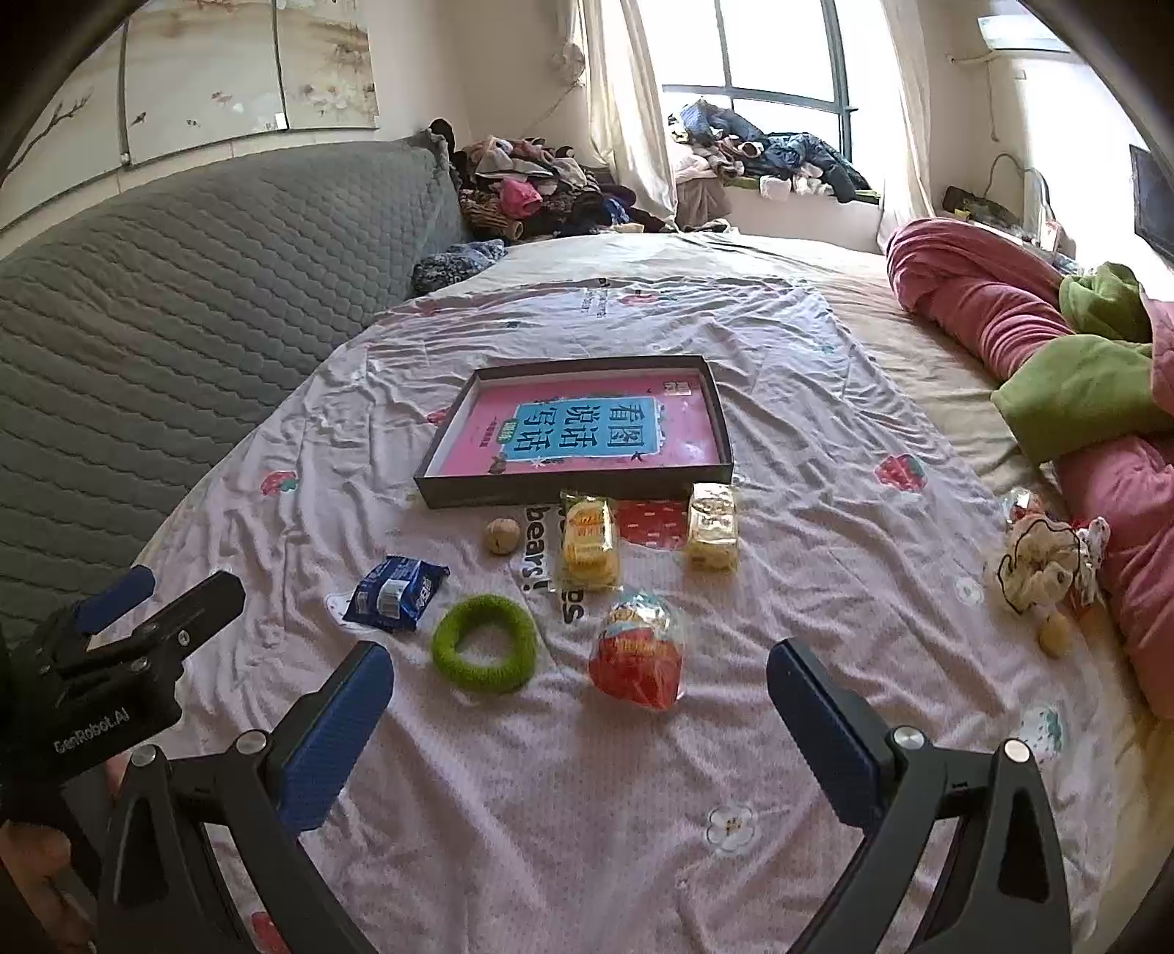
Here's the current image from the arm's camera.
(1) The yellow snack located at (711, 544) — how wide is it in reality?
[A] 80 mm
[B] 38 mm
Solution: [B] 38 mm
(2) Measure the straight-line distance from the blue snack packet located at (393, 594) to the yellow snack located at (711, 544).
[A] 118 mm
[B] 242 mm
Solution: [B] 242 mm
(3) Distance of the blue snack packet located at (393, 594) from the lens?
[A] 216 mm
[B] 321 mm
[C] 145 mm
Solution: [B] 321 mm
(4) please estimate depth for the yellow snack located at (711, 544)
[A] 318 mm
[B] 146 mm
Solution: [A] 318 mm
